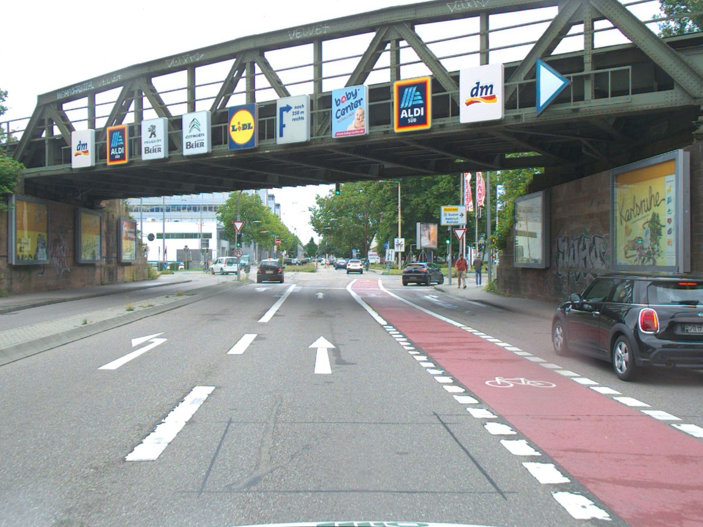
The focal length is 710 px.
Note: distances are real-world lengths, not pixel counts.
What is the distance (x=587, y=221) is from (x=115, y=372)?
1790cm

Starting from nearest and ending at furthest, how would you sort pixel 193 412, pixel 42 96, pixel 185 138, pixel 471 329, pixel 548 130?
pixel 193 412 → pixel 471 329 → pixel 548 130 → pixel 185 138 → pixel 42 96

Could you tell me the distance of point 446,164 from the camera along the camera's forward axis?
101 feet

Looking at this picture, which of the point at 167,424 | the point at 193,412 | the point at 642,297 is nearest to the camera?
the point at 167,424

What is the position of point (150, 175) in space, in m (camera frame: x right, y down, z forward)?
(-9.18, -3.82, 32.20)

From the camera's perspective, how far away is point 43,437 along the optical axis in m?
6.06

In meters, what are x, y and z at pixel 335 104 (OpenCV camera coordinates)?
(-0.53, -4.82, 22.50)

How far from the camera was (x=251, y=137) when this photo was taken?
80.1 feet

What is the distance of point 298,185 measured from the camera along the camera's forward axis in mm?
35087

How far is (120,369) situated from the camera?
9.84 metres

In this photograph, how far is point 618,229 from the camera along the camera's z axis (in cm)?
2030

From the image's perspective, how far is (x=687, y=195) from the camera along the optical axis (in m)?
16.8

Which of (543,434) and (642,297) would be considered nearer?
(543,434)

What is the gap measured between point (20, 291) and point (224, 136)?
38.1 ft

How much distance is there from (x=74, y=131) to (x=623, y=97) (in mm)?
22677

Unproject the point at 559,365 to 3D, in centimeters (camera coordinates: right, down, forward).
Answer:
(318, 149, 1098)

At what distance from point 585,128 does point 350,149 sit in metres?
7.82

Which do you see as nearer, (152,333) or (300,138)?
(152,333)

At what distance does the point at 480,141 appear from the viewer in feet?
81.8

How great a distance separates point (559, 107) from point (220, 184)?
69.0ft

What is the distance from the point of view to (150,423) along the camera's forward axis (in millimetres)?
6632

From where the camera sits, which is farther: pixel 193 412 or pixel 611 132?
pixel 611 132

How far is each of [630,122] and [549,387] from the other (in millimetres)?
15715
